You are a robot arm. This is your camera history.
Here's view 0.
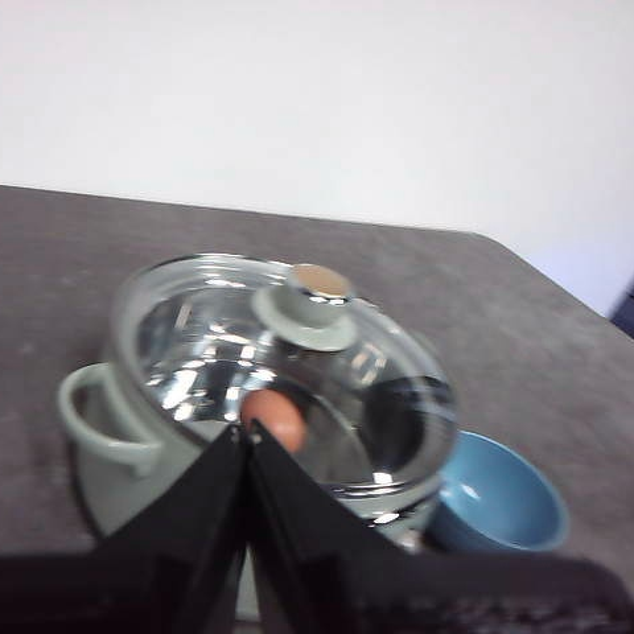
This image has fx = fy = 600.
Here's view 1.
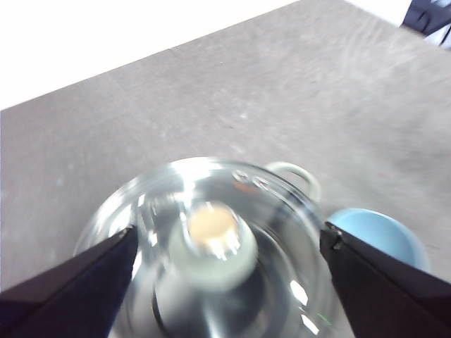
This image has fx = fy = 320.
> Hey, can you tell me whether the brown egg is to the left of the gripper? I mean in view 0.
no
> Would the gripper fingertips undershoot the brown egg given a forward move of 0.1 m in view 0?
yes
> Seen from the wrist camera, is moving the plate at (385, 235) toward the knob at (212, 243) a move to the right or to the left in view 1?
left
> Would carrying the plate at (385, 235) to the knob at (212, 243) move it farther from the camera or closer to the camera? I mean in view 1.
closer
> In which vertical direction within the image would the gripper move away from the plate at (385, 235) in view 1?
up
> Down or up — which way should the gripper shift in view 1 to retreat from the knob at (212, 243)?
up
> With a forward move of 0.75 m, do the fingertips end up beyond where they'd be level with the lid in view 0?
yes
